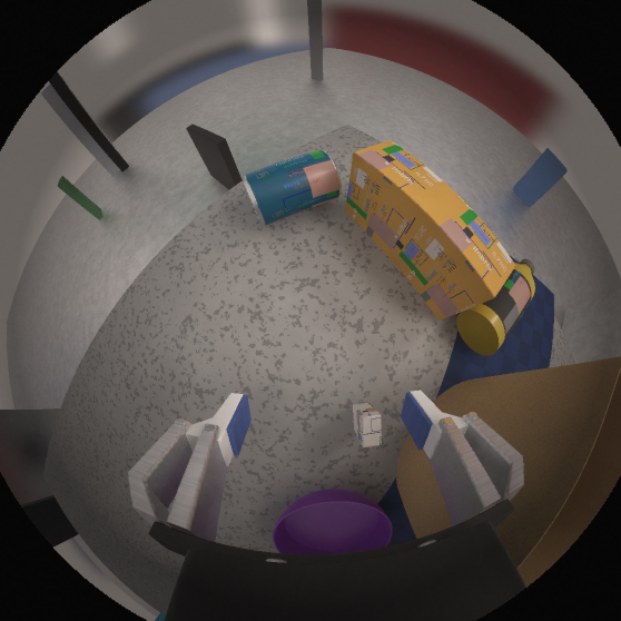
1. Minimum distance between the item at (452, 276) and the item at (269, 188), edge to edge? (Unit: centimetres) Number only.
1.0
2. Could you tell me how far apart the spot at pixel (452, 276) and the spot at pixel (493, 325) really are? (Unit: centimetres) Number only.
7.3
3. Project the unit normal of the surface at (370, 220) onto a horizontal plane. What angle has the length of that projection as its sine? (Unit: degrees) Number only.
90
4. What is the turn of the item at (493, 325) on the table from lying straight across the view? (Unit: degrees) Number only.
33
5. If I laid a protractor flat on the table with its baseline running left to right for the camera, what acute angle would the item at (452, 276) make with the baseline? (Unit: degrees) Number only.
54
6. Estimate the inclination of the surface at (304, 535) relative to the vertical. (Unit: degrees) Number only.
90
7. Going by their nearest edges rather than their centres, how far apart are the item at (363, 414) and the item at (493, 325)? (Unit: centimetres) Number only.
14.8
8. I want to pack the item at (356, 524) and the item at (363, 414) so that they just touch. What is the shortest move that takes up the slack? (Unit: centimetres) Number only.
7.4
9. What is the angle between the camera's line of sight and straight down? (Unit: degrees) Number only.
13
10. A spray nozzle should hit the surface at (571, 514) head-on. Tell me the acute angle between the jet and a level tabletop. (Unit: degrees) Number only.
2
